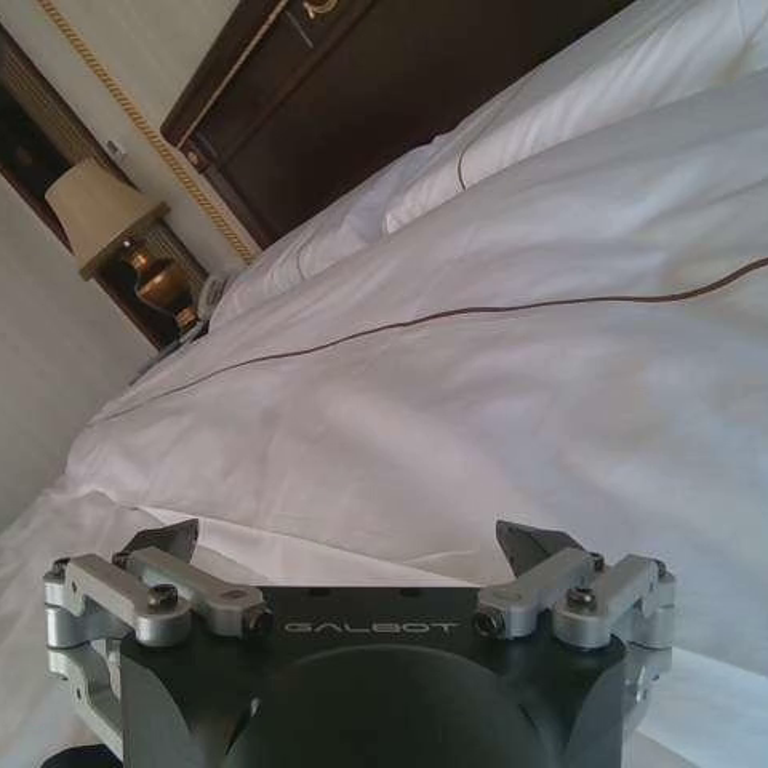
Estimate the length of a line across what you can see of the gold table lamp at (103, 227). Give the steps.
True span ≈ 60.4 cm
Opposite edges: (46, 191), (188, 282)
Span in the image = √((188 − 46)² + (282 − 191)²) = 169 px
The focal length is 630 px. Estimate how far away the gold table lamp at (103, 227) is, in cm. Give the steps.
Depth = focal length × true span / span in the image = 630 × 60.4 / 169 = 225.2 cm
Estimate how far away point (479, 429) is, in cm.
29.7
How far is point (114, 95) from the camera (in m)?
2.168
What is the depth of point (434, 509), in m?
0.284
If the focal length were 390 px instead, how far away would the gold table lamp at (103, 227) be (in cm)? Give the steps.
Depth = focal length × true span / span in the image = 390 × 60.4 / 169 = 139.4 cm
